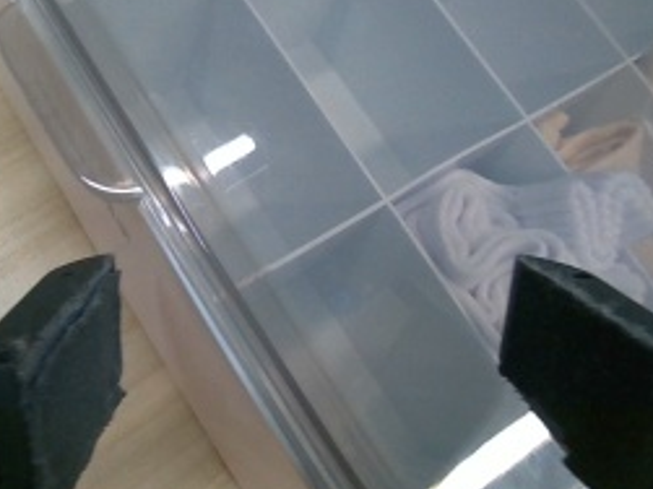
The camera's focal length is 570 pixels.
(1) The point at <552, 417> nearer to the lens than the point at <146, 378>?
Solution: yes
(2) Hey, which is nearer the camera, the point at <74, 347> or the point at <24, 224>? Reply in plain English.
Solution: The point at <74, 347> is in front.
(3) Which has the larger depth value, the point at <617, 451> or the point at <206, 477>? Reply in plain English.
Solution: The point at <206, 477>, by depth.
